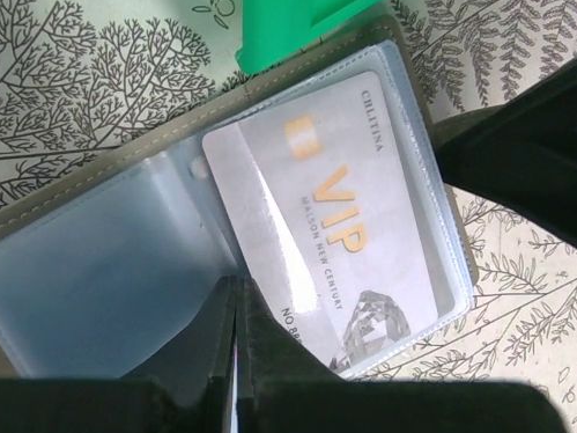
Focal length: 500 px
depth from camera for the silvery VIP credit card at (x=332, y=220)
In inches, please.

About 6.0 in.

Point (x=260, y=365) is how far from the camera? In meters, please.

Maybe 0.082 m.

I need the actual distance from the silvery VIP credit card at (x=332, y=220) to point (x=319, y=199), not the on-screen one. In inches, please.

About 0.3 in apart.

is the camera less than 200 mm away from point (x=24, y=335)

Yes.

